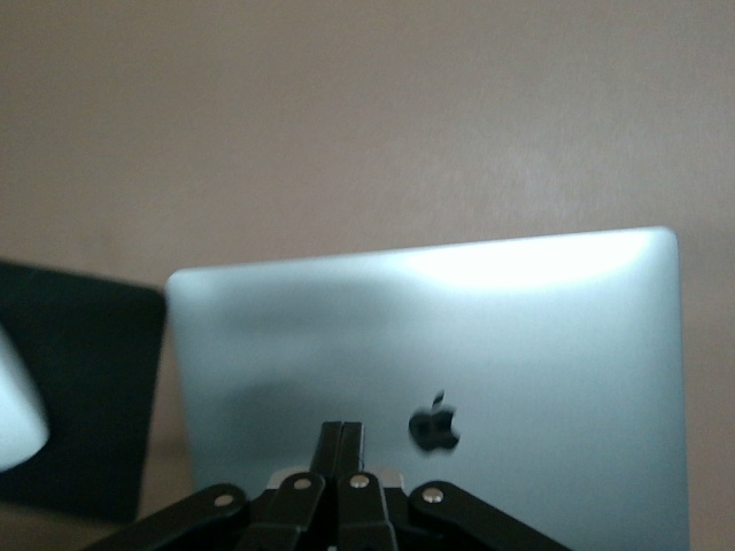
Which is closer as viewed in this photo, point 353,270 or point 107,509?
point 353,270

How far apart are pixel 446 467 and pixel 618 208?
189 mm

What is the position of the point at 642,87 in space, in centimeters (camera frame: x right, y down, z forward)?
(15.9, -11.3, 25.8)

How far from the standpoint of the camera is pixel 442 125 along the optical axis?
264mm

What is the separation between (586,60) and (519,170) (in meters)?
0.074

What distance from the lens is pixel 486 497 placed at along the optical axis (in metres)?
0.275

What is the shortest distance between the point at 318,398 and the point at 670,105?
27.2 centimetres

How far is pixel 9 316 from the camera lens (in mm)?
280

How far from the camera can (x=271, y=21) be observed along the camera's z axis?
0.859 ft

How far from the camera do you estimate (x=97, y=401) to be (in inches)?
11.16

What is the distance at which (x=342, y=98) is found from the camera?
10.40 inches

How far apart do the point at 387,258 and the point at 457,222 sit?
48 millimetres

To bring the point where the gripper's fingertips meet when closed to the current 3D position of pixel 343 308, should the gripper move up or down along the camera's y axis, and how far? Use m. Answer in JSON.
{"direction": "up", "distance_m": 0.046}

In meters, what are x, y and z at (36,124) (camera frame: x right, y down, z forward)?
(-0.206, -0.096, 0.271)

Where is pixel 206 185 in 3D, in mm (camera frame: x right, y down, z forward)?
(-101, -58, 271)

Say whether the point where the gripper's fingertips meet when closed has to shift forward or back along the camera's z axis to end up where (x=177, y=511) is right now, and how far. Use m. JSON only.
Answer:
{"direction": "back", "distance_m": 0.060}

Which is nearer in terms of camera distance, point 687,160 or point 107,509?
point 687,160

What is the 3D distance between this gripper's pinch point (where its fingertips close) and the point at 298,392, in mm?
115

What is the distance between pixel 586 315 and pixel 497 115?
0.428ft

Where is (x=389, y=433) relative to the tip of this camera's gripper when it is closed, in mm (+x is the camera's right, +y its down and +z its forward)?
(22, 32, 109)

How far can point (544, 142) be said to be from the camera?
0.263m

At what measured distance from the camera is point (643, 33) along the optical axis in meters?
0.256

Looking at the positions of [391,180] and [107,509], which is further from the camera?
[107,509]

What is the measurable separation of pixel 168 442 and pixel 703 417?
0.337 metres

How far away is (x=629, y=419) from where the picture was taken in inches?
10.62
